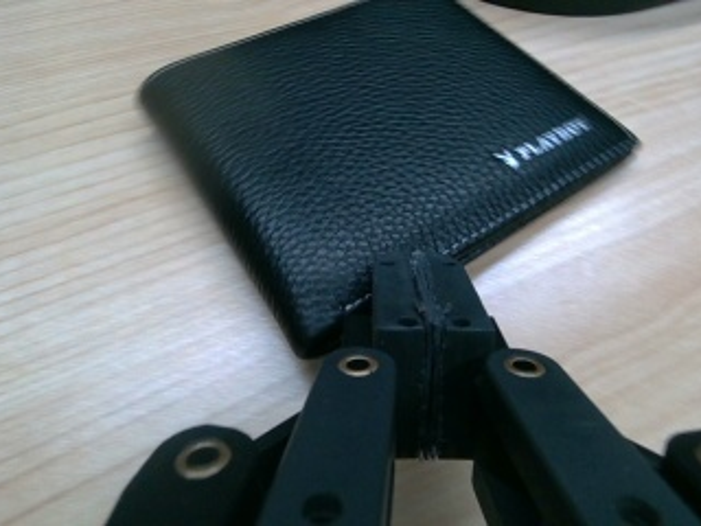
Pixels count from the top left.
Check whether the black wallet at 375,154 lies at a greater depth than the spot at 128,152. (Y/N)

N

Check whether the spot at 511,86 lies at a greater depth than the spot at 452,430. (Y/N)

Y

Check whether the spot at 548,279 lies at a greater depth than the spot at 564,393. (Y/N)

Y

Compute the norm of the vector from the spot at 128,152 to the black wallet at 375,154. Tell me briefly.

About 3.1 inches, straight-line.

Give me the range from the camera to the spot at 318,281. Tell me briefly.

It's roughly 3.6 inches from the lens.

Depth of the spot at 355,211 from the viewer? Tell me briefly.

Roughly 4.1 inches from the viewpoint.

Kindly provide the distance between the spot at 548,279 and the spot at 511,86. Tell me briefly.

They're about 2.4 inches apart.

